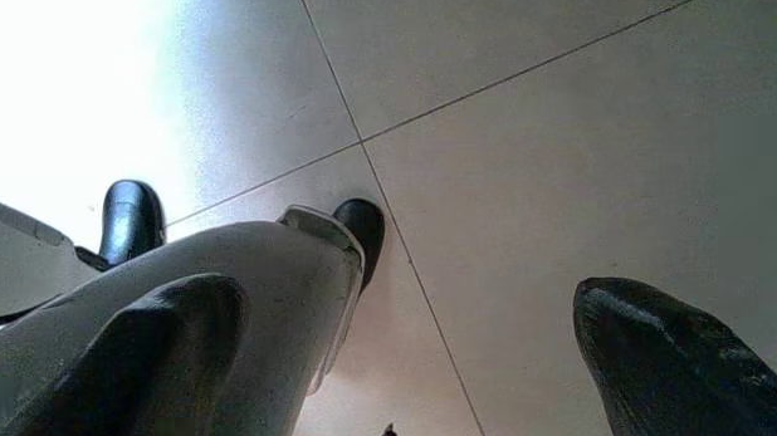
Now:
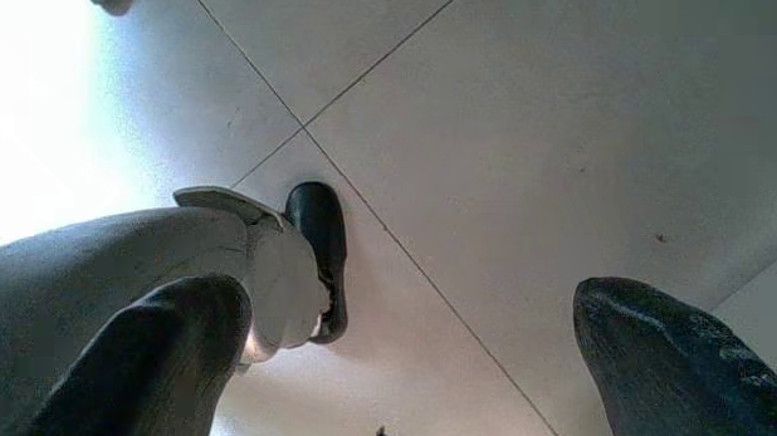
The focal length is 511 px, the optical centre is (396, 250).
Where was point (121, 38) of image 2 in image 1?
[213, 3]
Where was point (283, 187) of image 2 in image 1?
[327, 194]
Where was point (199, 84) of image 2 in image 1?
[274, 71]
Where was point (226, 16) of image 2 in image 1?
[321, 15]
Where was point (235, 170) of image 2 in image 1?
[285, 162]
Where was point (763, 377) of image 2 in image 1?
on the gripper
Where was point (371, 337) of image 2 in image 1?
[364, 361]
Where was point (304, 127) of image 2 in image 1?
[362, 142]
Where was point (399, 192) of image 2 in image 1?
[433, 232]
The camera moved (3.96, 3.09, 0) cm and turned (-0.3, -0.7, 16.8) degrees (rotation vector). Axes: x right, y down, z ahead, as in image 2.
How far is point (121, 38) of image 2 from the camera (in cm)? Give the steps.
Match in image 1: (213, 3)
Lens distortion: small
Without the rotation = (213, 3) rotated by (0.3, 0.7, -16.8) degrees = (156, 63)
Shift in x = 156 − 121 = 35 px
Pixels from centre = 156 − 396 = -240 px
Depth = (focal length × move right − pixels from centre × move ahead) ÷ shift = (511 × 3.96 − (-240) × 0) ÷ 35 = (2023.56 − 0) ÷ 35 = 2023.56 ÷ 35 = 57.8 cm
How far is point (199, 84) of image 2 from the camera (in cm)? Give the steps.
Match in image 1: (274, 71)
Lens distortion: small
Without the rotation = (274, 71) rotated by (0.3, 0.7, -16.8) degrees = (234, 111)
Shift in x = 234 − 199 = 35 px
Pixels from centre = 234 − 396 = -162 px
Depth = (focal length × move right − pixels from centre × move ahead) ÷ shift = (511 × 3.96 − (-162) × 0) ÷ 35 = (2023.56 − 0) ÷ 35 = 2023.56 ÷ 35 = 57.8 cm
